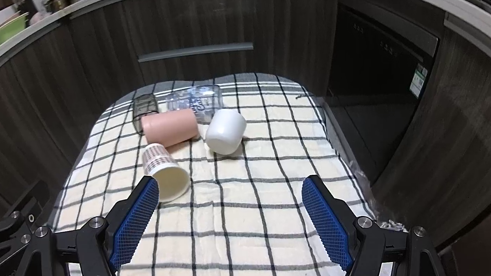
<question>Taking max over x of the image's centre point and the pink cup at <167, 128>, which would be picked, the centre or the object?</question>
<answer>The centre</answer>
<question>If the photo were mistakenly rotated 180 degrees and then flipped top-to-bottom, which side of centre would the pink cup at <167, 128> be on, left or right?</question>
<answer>Right</answer>
